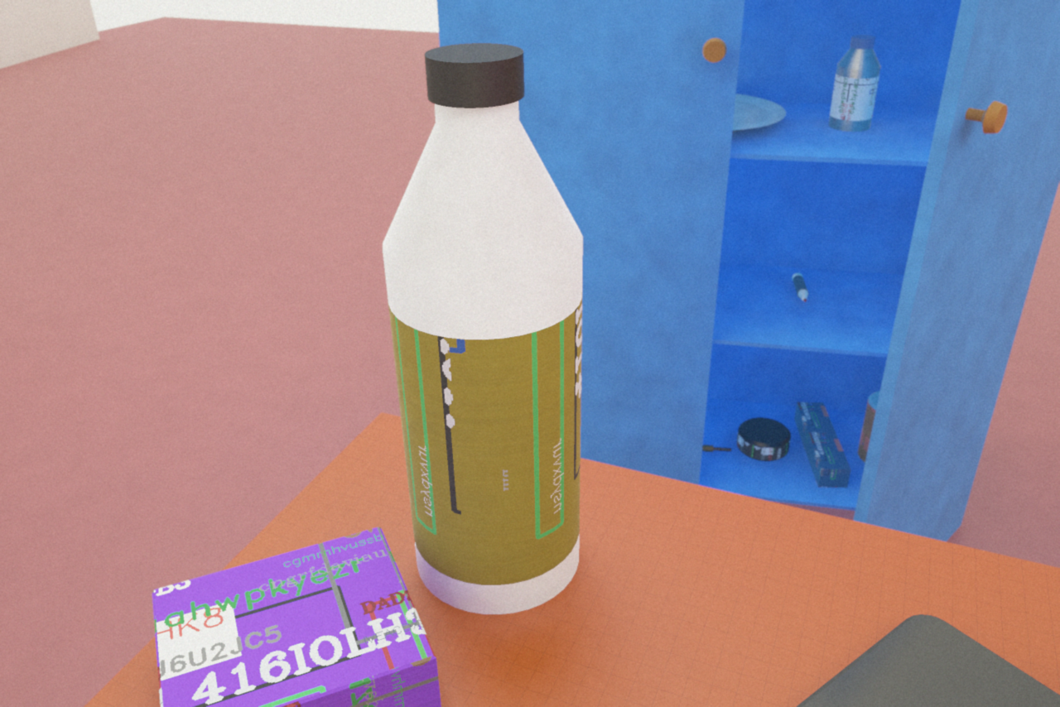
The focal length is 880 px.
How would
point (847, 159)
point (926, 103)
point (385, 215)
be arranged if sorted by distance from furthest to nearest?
point (385, 215), point (926, 103), point (847, 159)

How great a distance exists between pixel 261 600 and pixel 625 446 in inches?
42.17

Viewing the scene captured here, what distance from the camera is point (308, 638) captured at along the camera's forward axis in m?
0.291

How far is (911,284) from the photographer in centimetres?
83.0

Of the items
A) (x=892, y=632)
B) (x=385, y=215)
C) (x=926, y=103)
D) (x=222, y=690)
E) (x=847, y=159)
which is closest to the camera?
(x=222, y=690)

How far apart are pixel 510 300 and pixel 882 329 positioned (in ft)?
3.660

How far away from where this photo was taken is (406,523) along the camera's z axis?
383 mm

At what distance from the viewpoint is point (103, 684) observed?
1083 mm

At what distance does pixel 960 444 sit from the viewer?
1.138 meters

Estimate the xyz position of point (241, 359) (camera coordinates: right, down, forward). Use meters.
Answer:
(-0.580, 0.012, 1.777)

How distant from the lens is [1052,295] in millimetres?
1961

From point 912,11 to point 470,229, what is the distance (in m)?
1.201

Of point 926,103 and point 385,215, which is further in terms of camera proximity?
point 385,215

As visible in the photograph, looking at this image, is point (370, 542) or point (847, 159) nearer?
point (370, 542)

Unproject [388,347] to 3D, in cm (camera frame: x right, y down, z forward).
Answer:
(-28.9, -1.3, 181.0)

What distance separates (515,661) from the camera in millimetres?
317

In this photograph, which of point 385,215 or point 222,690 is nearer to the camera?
point 222,690

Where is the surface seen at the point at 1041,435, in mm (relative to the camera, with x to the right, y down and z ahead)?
(867, 140, 1498)

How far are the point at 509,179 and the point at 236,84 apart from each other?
13.355 feet

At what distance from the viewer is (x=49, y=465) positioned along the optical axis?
1477 millimetres

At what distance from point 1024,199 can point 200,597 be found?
967 millimetres

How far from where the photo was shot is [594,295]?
1235mm

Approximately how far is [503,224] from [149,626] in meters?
1.097
